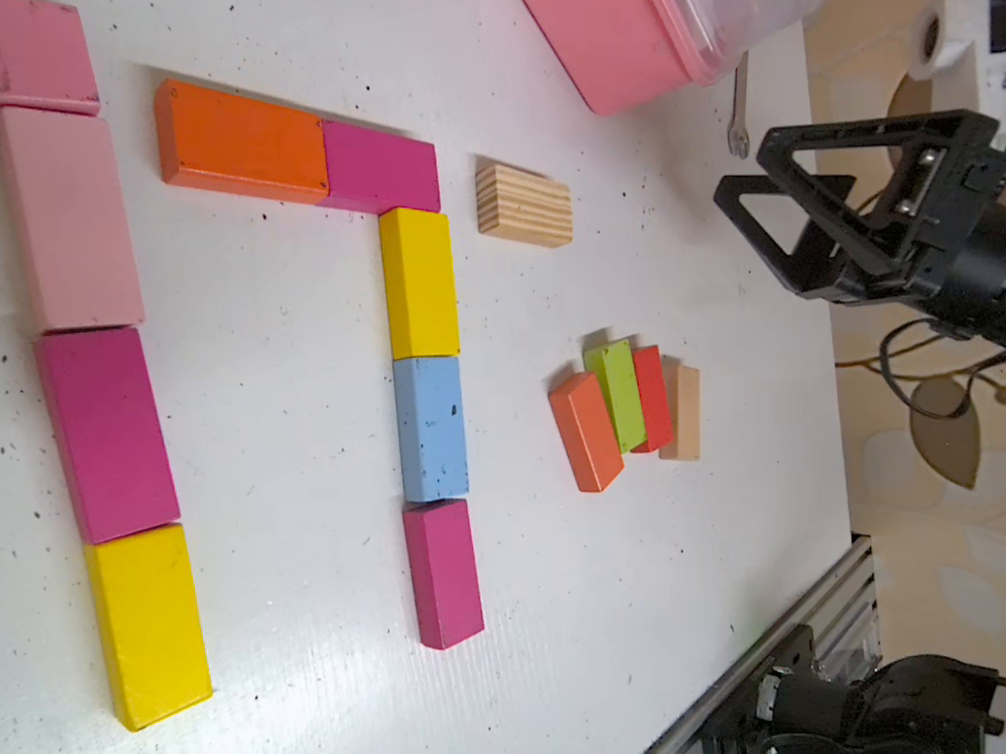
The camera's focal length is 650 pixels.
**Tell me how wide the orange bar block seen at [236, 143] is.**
3.3 cm

